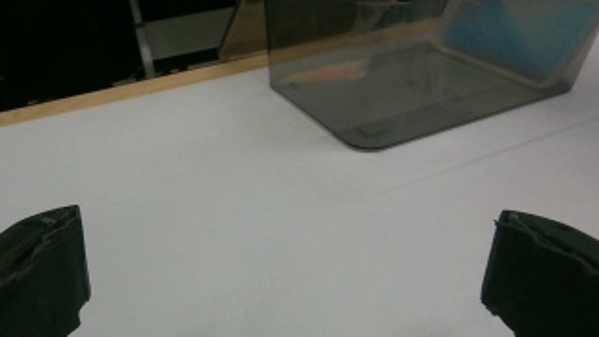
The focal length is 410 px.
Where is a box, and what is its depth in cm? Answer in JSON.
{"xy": [432, 62], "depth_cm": 26.4}
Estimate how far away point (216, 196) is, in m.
0.267
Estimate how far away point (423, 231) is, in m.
0.226
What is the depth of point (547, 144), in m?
0.285
